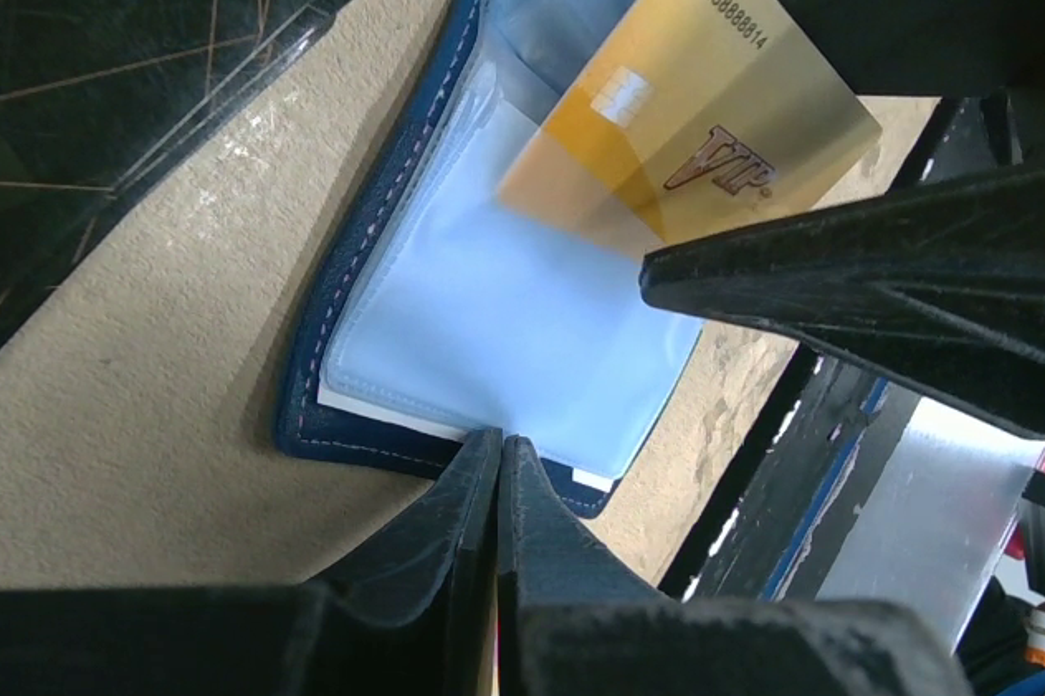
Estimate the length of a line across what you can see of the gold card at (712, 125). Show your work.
Real size ≈ 5.3 cm
Endpoints: (618, 249), (792, 22)
Size in pixels = √((792 − 618)² + (249 − 22)²) = 286 px
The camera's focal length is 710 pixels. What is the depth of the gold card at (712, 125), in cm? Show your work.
Distance = focal length × real size / size in pixels = 710 × 5.3 / 286 = 13.2 cm
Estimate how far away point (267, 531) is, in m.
0.124
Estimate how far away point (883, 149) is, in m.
0.249
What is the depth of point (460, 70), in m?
0.118
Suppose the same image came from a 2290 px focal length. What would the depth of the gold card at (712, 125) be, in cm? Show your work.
Distance = focal length × real size / size in pixels = 2290 × 5.3 / 286 = 42.4 cm
